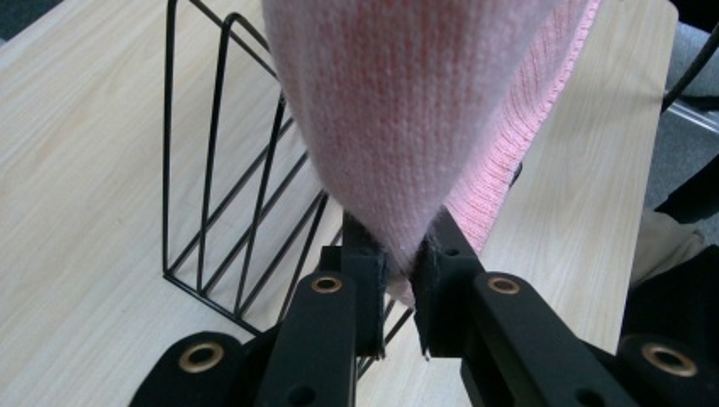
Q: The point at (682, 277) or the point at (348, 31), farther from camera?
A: That would be the point at (682, 277).
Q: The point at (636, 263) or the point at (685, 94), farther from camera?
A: That would be the point at (685, 94).
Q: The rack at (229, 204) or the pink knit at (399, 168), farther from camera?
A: That would be the rack.
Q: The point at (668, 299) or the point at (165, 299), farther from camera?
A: That would be the point at (668, 299).
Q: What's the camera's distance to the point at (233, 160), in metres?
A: 0.323 m, roughly.
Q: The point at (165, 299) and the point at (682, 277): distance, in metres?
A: Best guess: 0.527 m.
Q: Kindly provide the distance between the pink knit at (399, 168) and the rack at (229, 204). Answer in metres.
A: Around 0.261 m.
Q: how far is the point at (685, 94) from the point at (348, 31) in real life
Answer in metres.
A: Looks like 1.646 m.
